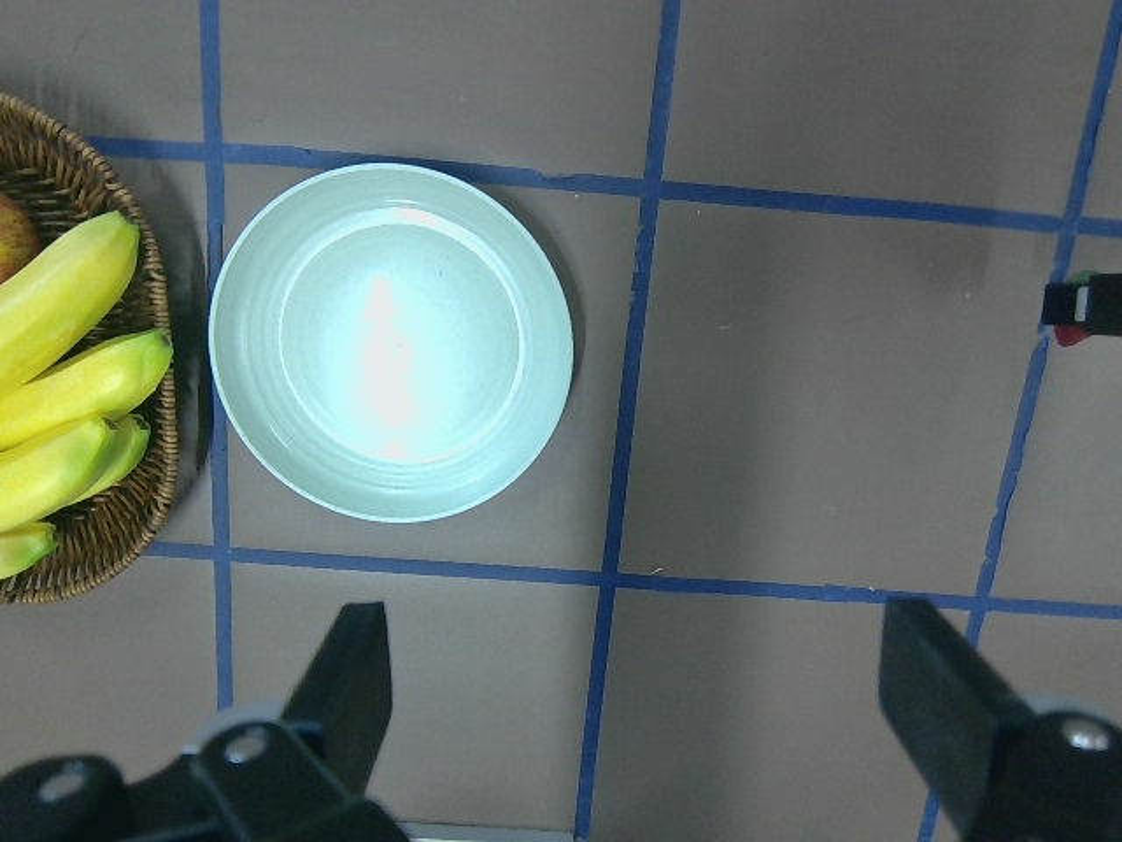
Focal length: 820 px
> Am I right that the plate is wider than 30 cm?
No
